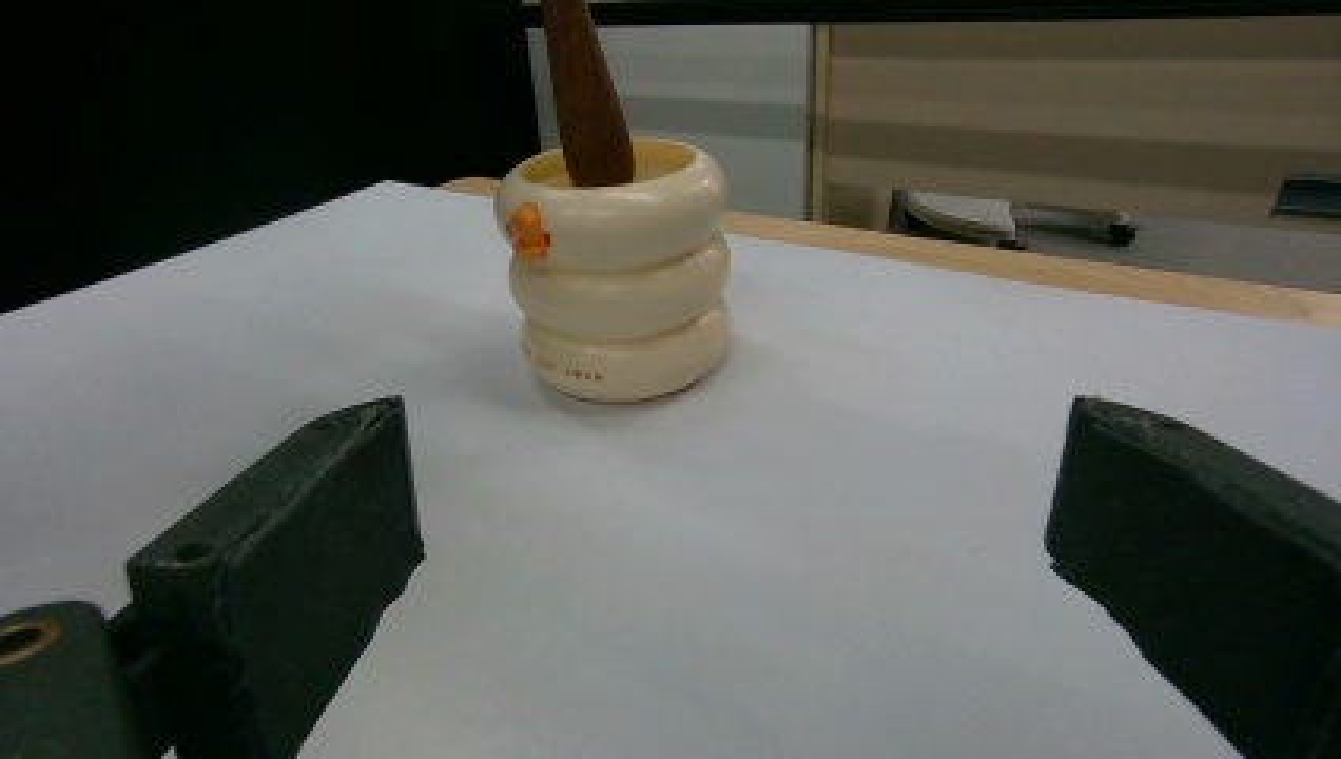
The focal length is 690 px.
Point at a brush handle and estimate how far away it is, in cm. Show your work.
Location: (586, 86)
Endpoints: (556, 97), (612, 87)
Apparent size = √((612 − 556)² + (97 − 87)²) = 57 px
Real size ≈ 2.4 cm
Depth = focal length × real size ÷ apparent size = 690 × 2.4 ÷ 57 = 29.1 cm
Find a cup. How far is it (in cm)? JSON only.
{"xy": [621, 270], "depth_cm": 28.3}
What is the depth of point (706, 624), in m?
0.215
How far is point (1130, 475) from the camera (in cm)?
7.7
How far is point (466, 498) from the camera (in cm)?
27.2
